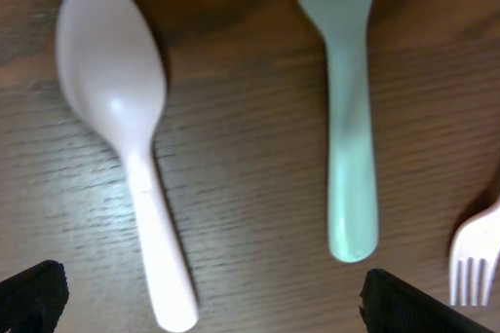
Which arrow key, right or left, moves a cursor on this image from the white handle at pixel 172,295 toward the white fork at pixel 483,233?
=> Right.
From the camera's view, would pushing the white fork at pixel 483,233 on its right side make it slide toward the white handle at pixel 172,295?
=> Yes.
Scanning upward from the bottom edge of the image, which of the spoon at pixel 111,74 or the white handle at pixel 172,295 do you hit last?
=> The spoon.
